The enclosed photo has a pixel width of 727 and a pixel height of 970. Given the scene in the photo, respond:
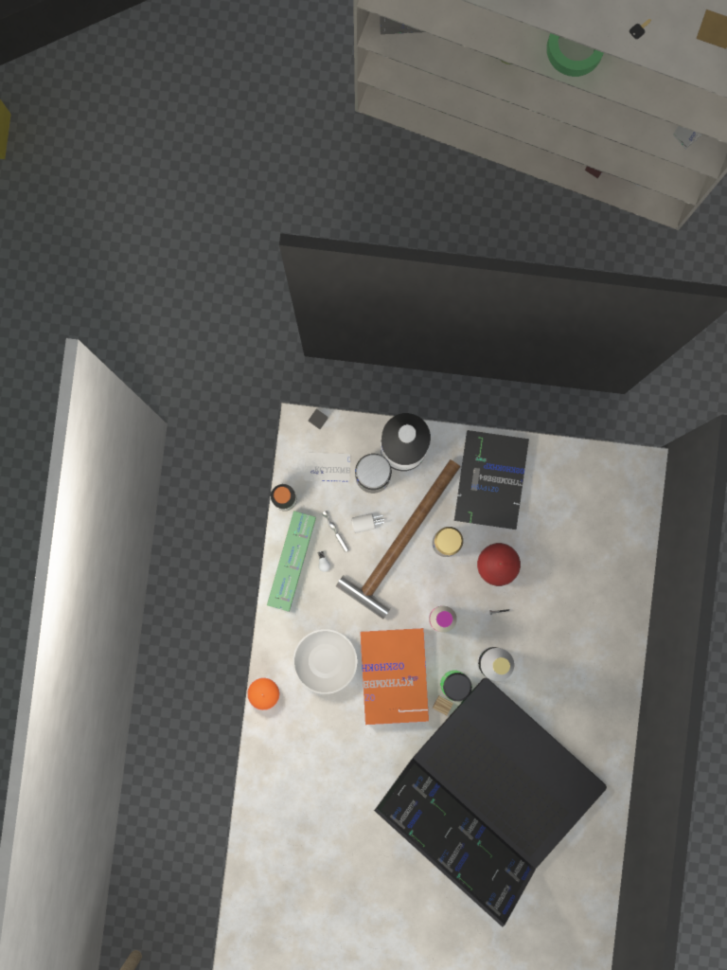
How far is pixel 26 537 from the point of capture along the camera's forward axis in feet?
15.118

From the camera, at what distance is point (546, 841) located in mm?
3629

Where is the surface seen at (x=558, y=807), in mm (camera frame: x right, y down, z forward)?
(365, 605, 3632)

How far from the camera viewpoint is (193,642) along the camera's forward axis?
4.592 m

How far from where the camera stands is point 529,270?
126.55 inches

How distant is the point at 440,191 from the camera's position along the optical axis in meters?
4.662

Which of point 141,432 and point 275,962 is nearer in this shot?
point 275,962

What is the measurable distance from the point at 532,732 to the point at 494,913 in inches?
14.10

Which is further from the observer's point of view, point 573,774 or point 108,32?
point 108,32

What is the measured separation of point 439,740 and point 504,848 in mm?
233

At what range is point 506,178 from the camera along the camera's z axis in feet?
15.302

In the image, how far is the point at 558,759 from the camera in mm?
3639

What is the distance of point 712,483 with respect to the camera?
3157 mm

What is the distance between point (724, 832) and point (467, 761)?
1.175 meters

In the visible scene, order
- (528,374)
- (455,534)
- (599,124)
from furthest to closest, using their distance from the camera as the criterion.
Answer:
(528,374) → (599,124) → (455,534)

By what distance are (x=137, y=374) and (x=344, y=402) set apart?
499 mm

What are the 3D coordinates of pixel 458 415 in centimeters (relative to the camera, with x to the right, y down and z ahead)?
(22.8, -16.6, 462.7)

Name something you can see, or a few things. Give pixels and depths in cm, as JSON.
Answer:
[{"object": "cube", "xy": [318, 419], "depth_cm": 366.4}, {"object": "jar", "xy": [373, 473], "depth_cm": 355.6}]
